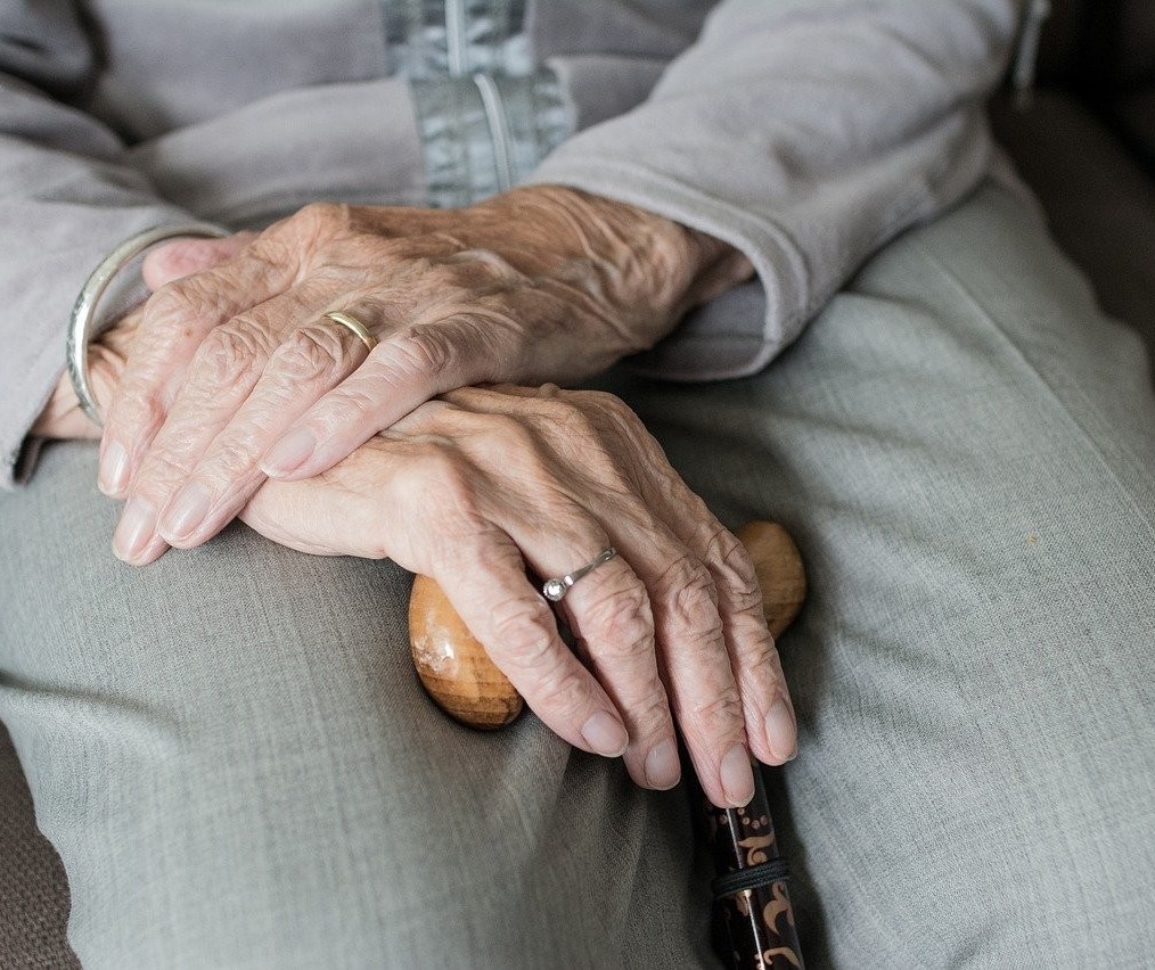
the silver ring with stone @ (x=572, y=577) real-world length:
20 mm
